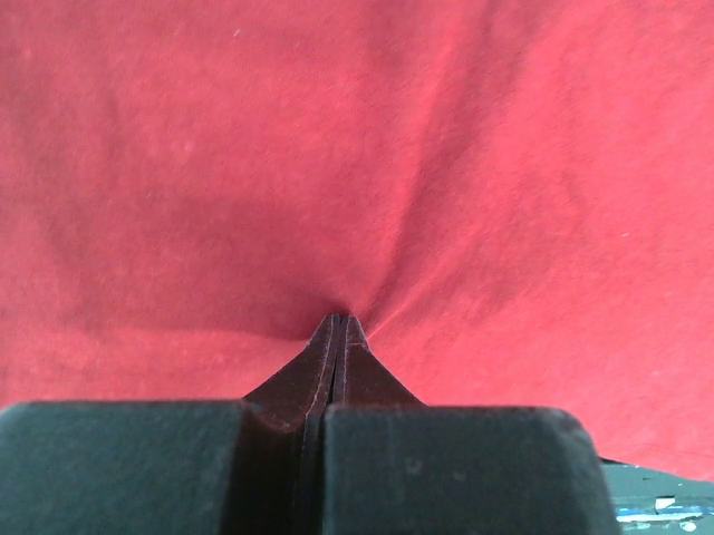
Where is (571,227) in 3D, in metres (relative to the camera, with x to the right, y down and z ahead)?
(0.071, -0.015, 0.145)

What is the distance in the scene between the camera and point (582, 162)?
13.0 centimetres

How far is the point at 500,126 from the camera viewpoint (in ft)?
0.389

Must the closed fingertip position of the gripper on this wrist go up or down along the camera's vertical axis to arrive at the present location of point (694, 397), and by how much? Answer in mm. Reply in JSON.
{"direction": "down", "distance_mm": 40}

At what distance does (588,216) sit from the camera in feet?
0.468

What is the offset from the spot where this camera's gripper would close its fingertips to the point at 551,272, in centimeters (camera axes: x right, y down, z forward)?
(7.5, -1.9, 0.6)

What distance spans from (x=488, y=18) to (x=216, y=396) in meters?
0.156

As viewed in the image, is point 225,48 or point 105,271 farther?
point 105,271

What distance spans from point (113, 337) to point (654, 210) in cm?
18.5

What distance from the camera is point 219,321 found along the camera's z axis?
0.149m

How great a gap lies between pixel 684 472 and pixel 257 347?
248 millimetres

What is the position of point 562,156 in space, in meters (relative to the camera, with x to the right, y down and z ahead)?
(0.060, -0.034, 0.128)

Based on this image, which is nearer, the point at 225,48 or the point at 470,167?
the point at 225,48

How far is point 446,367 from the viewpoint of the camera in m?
0.176

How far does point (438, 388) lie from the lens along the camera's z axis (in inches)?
7.21

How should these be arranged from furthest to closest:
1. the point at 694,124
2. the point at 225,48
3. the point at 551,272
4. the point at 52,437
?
the point at 551,272 → the point at 694,124 → the point at 225,48 → the point at 52,437

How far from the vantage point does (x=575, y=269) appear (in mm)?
155

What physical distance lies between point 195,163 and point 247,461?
93 millimetres

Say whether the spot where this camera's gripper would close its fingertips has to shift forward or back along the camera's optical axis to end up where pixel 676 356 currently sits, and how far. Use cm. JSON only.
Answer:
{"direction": "forward", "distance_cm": 3.5}

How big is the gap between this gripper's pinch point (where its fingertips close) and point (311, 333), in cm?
1.4

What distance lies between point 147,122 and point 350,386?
79 millimetres

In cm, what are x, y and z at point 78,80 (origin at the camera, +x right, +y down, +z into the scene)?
(-6.3, -4.3, 9.7)

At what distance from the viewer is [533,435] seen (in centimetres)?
3.2

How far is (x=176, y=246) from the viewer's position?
0.423 ft

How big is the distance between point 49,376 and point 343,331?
0.111m

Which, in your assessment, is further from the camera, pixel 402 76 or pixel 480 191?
pixel 480 191

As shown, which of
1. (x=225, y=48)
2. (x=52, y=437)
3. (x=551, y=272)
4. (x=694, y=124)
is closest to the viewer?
(x=52, y=437)
